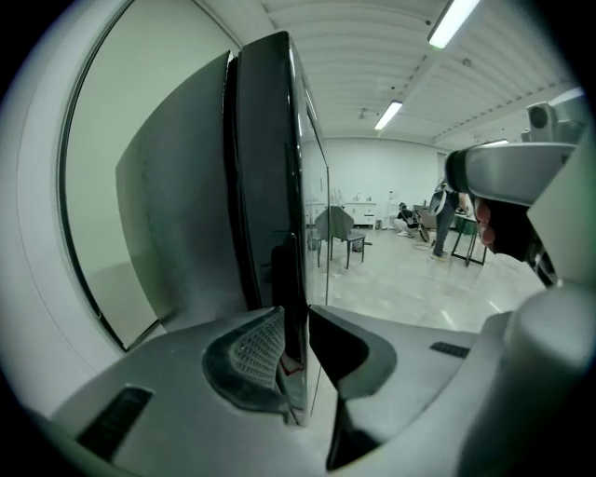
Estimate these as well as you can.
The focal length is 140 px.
* **point 346,170 camera distance:** 3.53 meters
* **point 397,134 distance from viewpoint:** 2.85 meters
* **point 369,159 z distance from camera:** 3.34 meters
* **straight-line distance point 249,202 to point 369,159:** 4.38 meters
* **distance from point 245,143 to point 381,123:** 3.70 meters
* **point 381,123 camera range:** 2.24 meters
